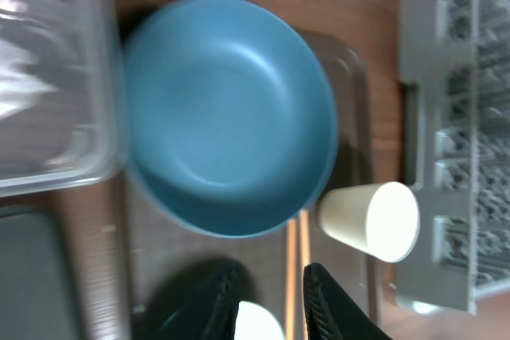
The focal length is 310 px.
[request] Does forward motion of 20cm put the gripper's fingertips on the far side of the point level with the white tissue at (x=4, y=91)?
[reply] yes
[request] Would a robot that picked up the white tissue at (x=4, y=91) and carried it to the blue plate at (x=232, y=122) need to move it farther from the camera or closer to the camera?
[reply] farther
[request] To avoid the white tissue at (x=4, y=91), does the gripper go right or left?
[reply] right
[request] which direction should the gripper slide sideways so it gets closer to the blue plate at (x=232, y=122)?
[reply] left
